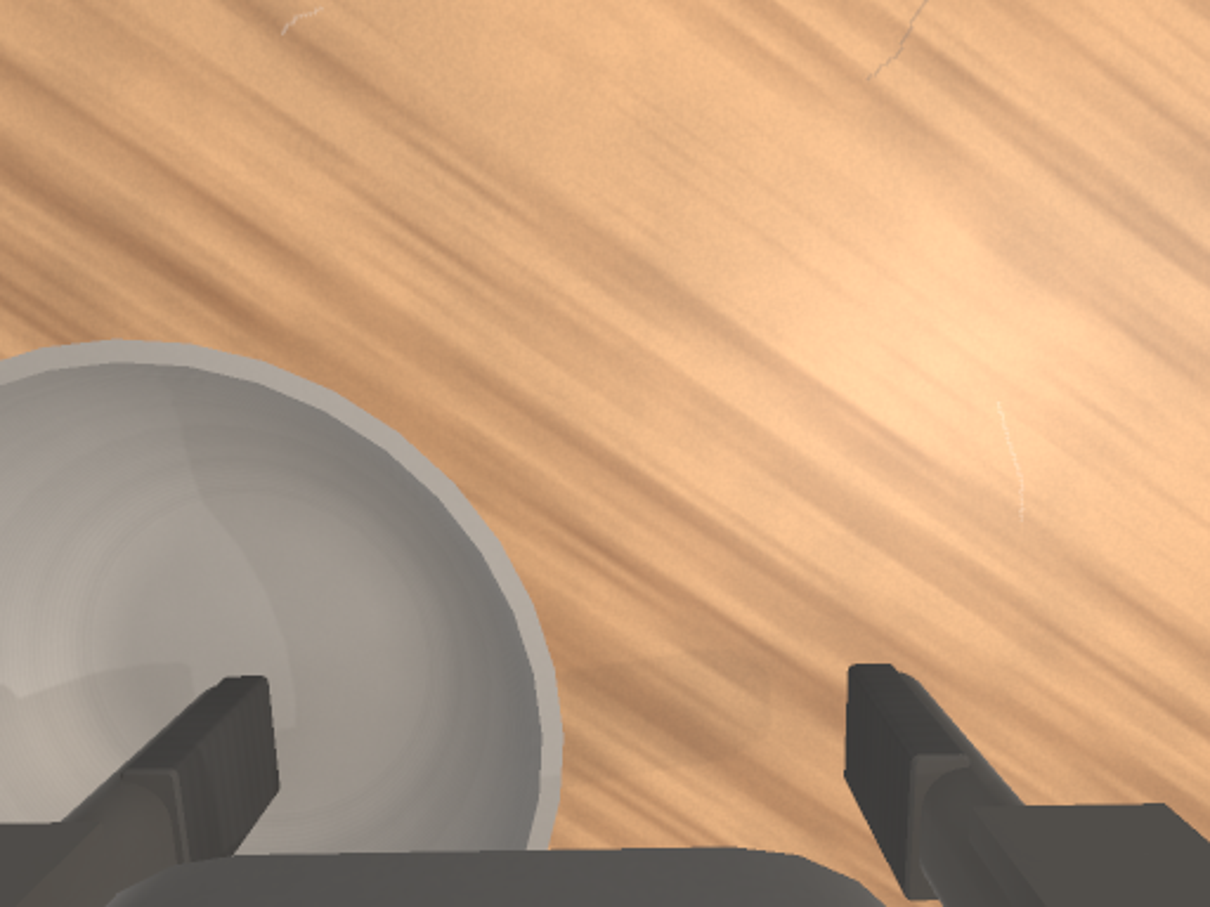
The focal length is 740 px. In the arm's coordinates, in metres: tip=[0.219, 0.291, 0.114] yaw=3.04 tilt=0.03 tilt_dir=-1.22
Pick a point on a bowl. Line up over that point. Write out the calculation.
Bowl: at (270, 572)
Where the gripper would land: (565, 687)
Error right in the image: about -0.051 m
Error up in the image: about 0.024 m
Image right, in the arm's axes = (cos(yaw), sin(yaw)) = (cos(3.04), sin(3.04)) = (-0.995, 0.101)
Image up, in the arm's axes = (-sin(yaw), cos(yaw)) = (-0.101, -0.995)
Move = error right * image right + error up * image up = -0.051 * (-0.995, 0.101) + 0.024 * (-0.101, -0.995) = (0.048, -0.029) m
Goal = tip + move = (0.219, 0.291) + (0.048, -0.029) = (0.267, 0.262) m
Distance to move = sqrt(0.048^2 + (-0.029)^2) = 0.056 m
Already lined up (within 0.02 m)? 0.056 >= 0.02, so no
